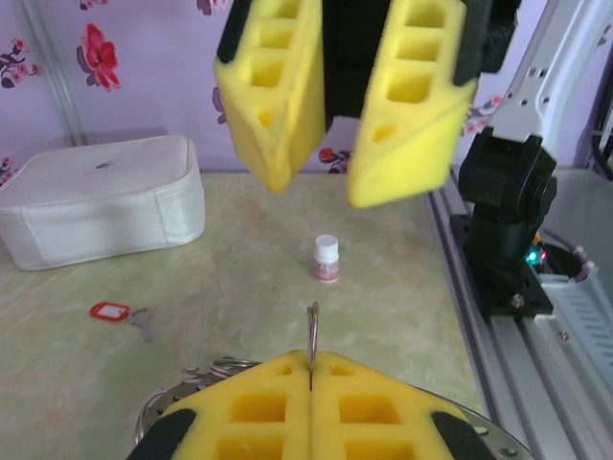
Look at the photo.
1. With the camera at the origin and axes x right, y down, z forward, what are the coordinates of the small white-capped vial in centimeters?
(2.3, 2.4, 41.8)
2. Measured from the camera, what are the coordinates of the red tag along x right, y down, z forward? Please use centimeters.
(-22.2, 9.0, 41.3)
